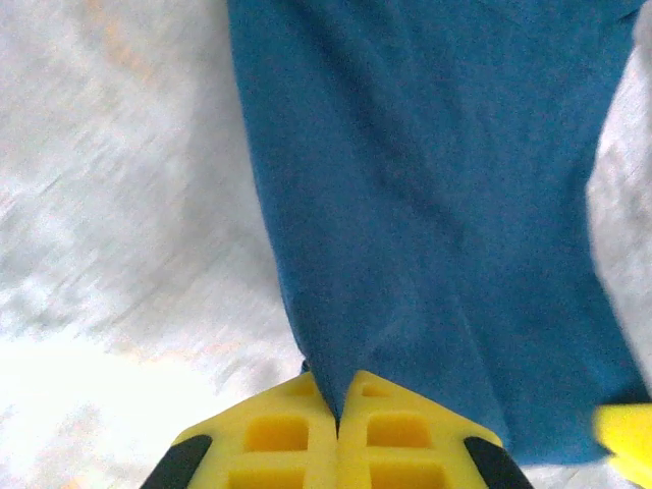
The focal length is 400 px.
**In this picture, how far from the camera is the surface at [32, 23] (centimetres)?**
12.0

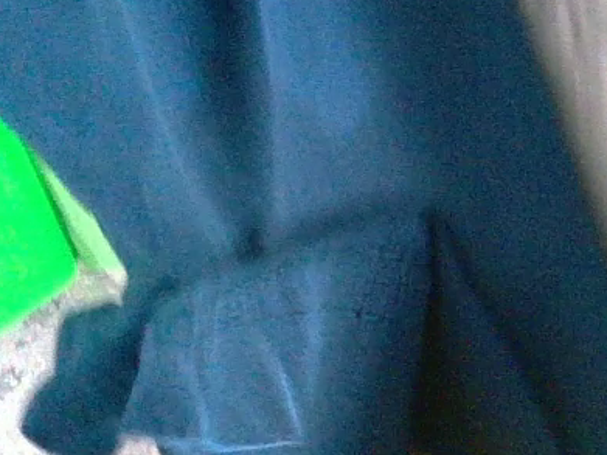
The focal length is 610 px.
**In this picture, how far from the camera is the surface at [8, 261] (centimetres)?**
39.7

